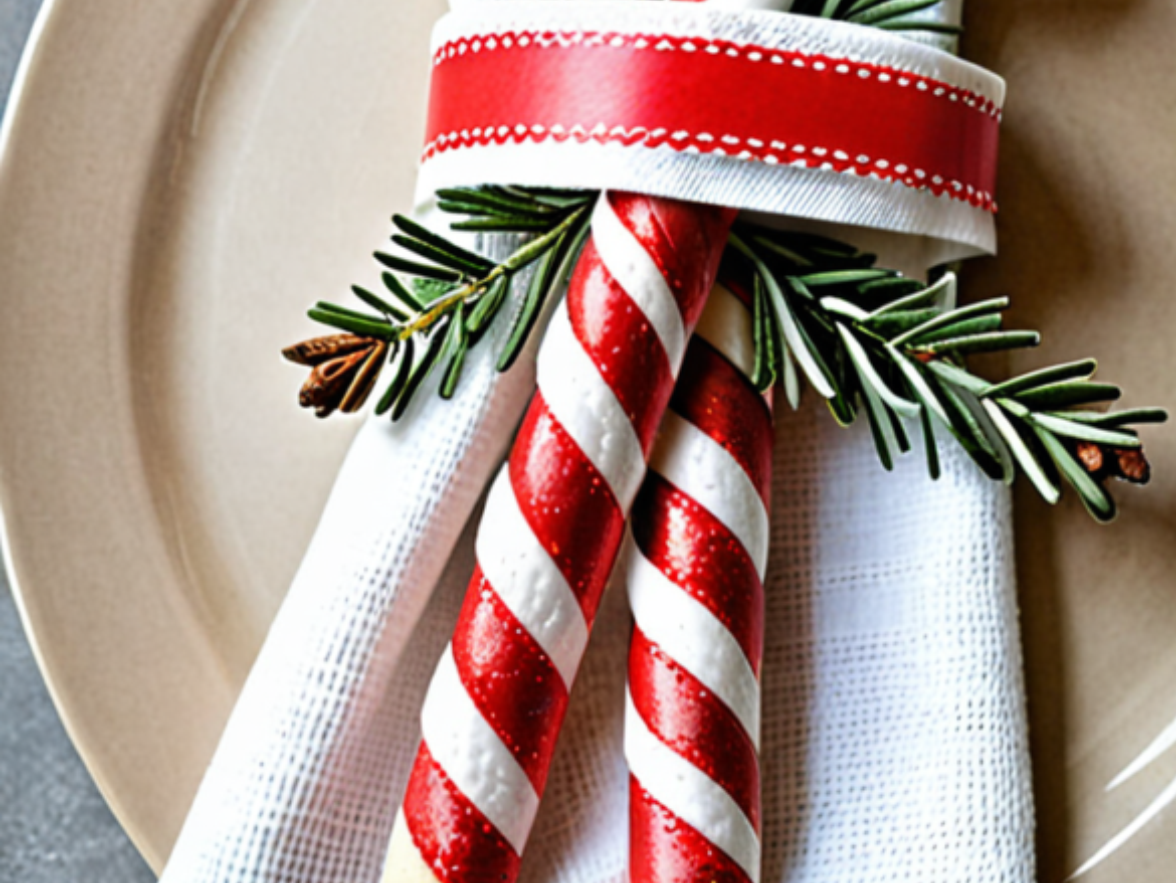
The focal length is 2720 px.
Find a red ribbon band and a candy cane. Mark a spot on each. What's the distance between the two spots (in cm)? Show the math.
Red ribbon band: at (716, 107), depth ~ 47.2 cm
Candy cane: at (600, 306), depth ~ 47.9 cm
Difference in the image plane ~ 4.0 cm
Depth difference = 47.9 - 47.2 = 0.7 cm
Straight-line distance = sqrt(difference in the image plane**2 + depth difference**2) = sqrt(4.0**2 + 0.7**2) = 4.1 cm
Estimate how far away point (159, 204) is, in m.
0.525
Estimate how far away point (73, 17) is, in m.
0.520
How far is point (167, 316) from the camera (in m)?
0.523
